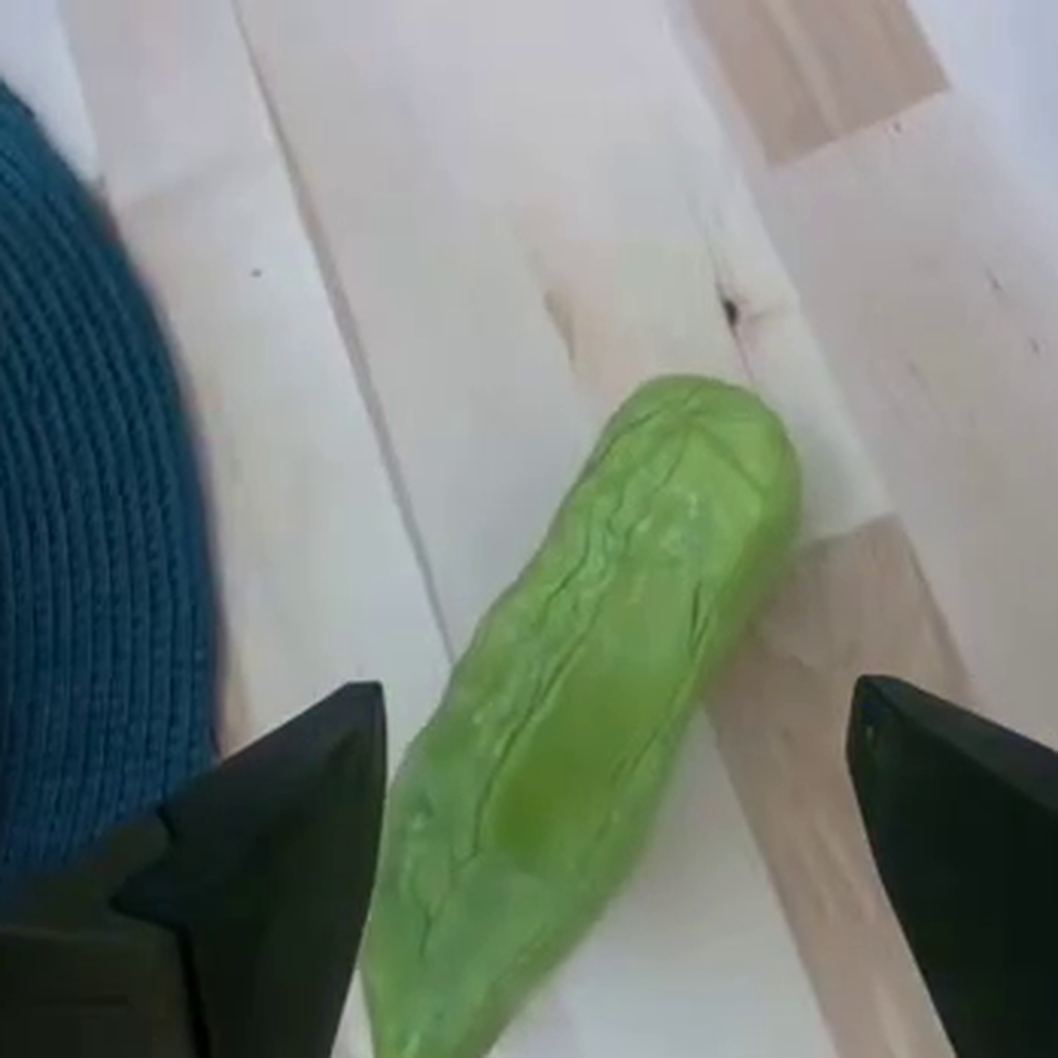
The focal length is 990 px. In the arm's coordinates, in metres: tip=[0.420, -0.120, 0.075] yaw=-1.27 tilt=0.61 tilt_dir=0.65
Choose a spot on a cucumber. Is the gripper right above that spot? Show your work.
Cucumber: pixel (533, 776)
Spot straight below the gripper: (660, 738)
Offset right in the picture ≈ -0.019 m
Offset up in the picture ≈ -0.007 m
Picture right, in the arm's axes = (cos(yaw), sin(yaw)) = (cos(-1.27), sin(-1.27)) = (0.296, -0.955)
Picture up, in the arm's axes = (-sin(yaw), cos(yaw)) = (0.955, 0.296)
Move = offset right × picture right + offset up × picture up = -0.019 × (0.296, -0.955) + (-0.007) × (0.955, 0.296) = (-0.012, 0.016) m
Target = tip + move = (0.420, -0.120) + (-0.012, 0.016) = (0.408, -0.104) m
Length of the move = √((-0.012)² + 0.016²) = 0.02000 m
Lined up (within 0.02 m)? 0.02000 ≥ 0.02, so no
